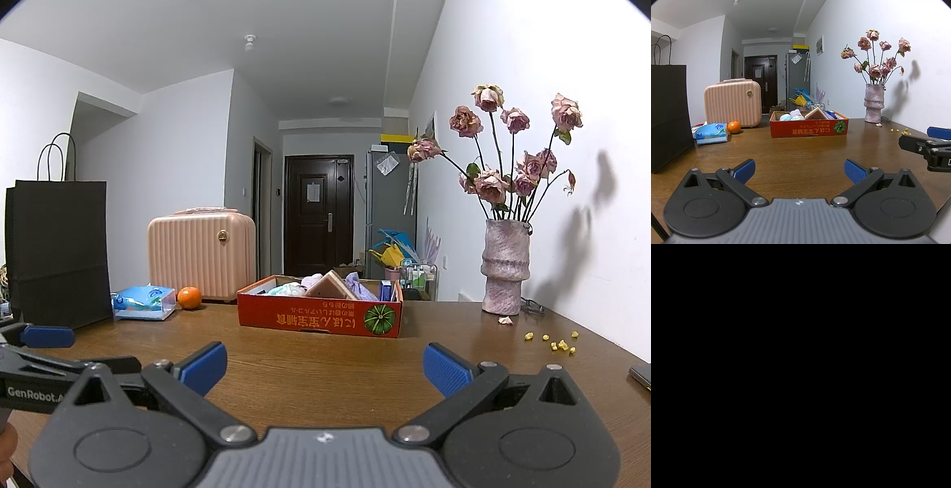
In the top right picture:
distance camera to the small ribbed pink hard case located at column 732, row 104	62.6 centimeters
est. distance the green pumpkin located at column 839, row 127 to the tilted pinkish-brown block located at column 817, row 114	11.4 centimeters
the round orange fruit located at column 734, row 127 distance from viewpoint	58.5 centimeters
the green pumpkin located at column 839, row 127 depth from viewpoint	57.2 centimeters
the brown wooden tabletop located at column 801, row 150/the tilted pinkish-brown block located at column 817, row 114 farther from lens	the tilted pinkish-brown block
